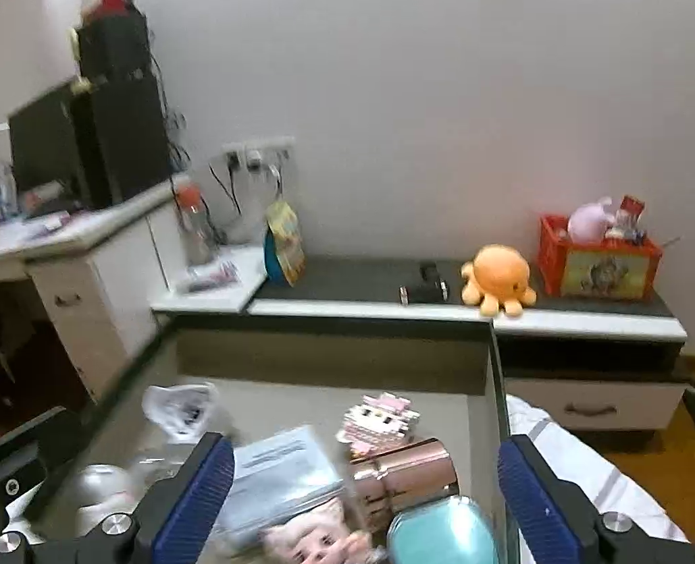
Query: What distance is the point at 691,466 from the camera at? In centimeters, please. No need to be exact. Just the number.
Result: 82
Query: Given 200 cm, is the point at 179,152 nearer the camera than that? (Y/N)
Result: Y
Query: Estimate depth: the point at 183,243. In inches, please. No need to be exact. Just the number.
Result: 49
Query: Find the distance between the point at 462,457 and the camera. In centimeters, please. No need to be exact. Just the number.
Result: 25
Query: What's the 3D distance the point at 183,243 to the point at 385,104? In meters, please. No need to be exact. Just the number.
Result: 0.74
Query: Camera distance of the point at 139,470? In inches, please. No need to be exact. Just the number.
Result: 8
